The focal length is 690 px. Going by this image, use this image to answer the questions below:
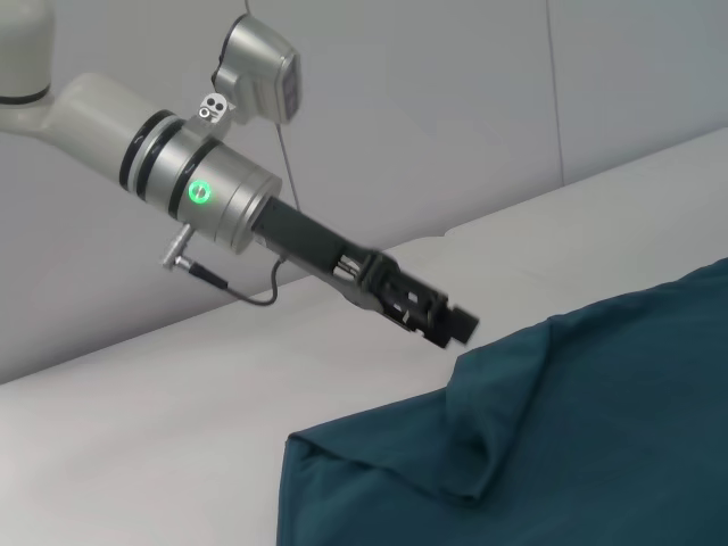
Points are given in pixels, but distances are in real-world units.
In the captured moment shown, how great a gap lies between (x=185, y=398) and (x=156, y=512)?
0.152 m

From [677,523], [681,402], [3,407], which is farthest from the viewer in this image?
[3,407]

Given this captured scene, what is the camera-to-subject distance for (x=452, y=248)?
829 mm

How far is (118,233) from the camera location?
2.397 feet

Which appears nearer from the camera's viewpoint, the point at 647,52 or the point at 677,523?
the point at 677,523

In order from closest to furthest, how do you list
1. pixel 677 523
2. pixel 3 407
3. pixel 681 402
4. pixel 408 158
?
1. pixel 677 523
2. pixel 681 402
3. pixel 3 407
4. pixel 408 158

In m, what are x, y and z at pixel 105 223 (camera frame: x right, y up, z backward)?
(-0.277, 0.053, -0.722)

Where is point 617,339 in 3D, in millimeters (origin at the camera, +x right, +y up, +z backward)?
(196, -52, -554)

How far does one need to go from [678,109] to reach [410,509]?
82.4cm

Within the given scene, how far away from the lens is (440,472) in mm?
450

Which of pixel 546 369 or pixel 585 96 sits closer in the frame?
pixel 546 369

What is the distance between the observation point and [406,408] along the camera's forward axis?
1.680ft

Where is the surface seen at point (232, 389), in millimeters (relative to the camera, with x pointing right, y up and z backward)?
(-125, -104, -621)

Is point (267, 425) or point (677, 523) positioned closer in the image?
point (677, 523)

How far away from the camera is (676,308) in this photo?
57.7cm

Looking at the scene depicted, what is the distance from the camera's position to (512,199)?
3.094ft

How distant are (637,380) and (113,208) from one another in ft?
1.736

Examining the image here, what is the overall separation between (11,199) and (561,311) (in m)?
0.537

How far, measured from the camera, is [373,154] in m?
0.827

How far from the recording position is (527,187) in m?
0.948

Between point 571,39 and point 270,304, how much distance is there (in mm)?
518

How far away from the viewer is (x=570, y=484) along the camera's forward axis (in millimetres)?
422

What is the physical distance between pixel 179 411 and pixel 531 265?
1.262 feet
